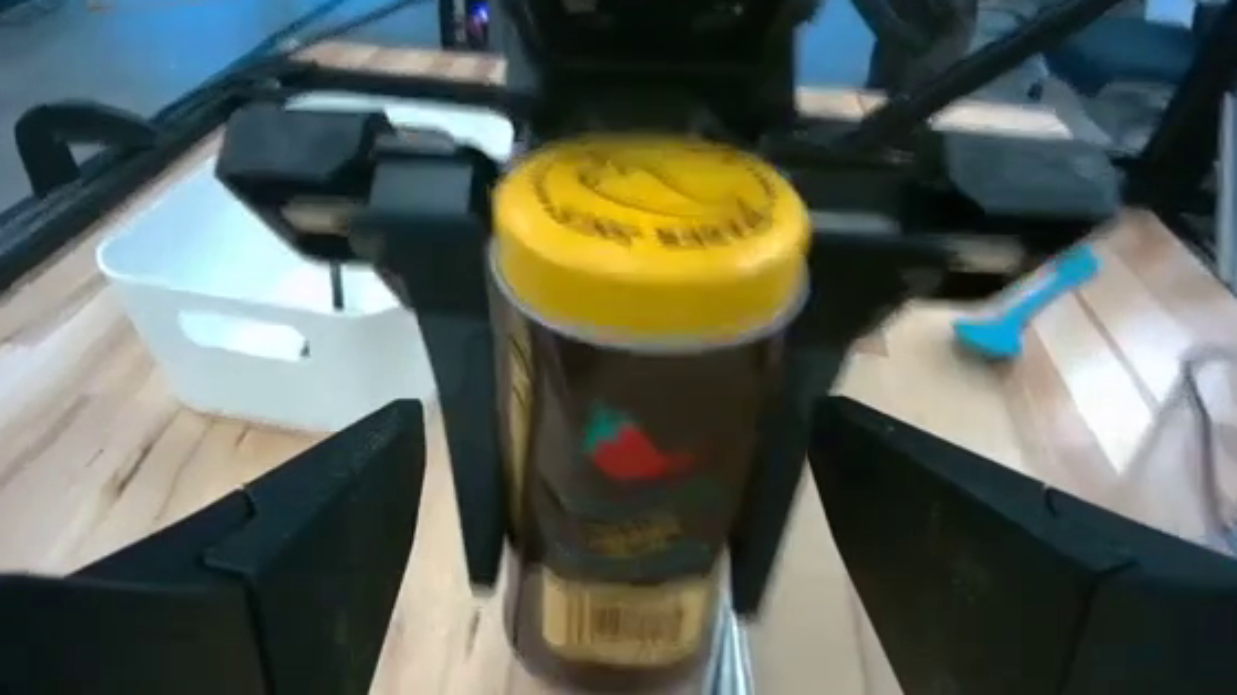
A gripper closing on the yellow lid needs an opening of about forty-six millimetres.
